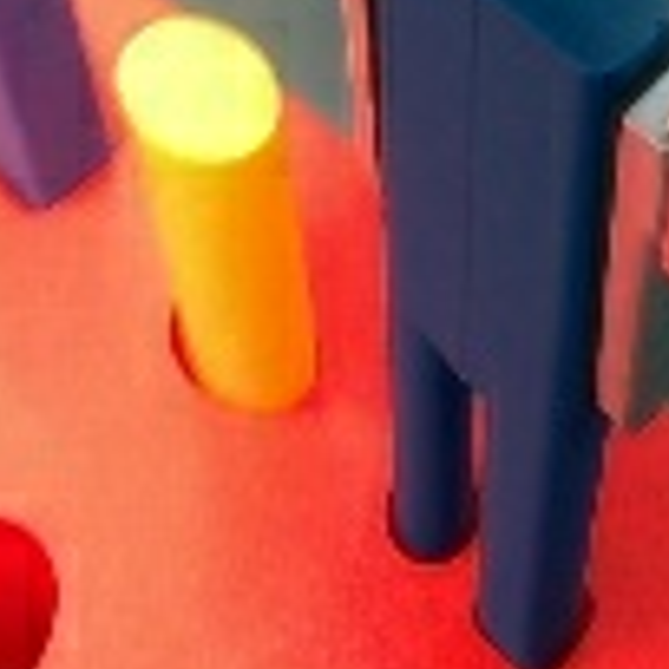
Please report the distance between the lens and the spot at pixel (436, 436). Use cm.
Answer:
Looks like 17.6 cm.
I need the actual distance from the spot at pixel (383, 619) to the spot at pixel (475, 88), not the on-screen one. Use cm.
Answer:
About 8.9 cm, straight-line.
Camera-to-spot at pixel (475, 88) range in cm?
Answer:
Somewhere near 12.2 cm.
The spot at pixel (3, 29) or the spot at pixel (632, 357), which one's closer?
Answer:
The closer one is the spot at pixel (632, 357).
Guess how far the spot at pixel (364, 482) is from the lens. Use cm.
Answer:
It's 20.1 cm away.
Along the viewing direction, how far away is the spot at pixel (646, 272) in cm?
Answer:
Depth: 11.5 cm.
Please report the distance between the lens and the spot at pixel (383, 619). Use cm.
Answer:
The camera is 18.6 cm from the spot at pixel (383, 619).
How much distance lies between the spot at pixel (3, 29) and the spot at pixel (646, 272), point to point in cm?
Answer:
~15.6 cm
